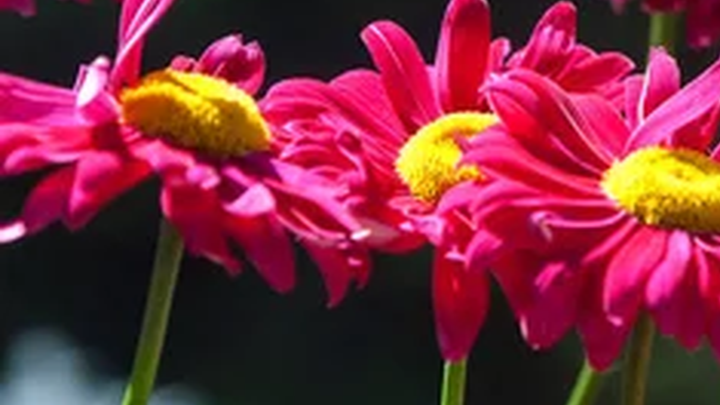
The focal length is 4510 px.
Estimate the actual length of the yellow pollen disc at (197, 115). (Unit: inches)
about 0.8 in
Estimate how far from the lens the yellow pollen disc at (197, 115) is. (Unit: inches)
about 24.1 in
